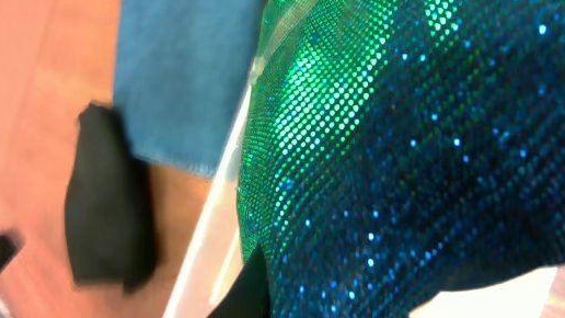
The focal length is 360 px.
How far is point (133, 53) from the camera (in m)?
0.48
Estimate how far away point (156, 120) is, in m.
0.43
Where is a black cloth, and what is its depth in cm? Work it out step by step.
Location: (110, 236)
Edge pixels: (102, 107), (113, 281)
Span in pixels = sqrt((113 - 102)**2 + (281 - 107)**2) = 174 px
True span ~ 23.3 cm
Depth = focal length * true span / span in pixels = 360 * 23.3 / 174 = 48.2 cm
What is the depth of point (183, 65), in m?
0.42
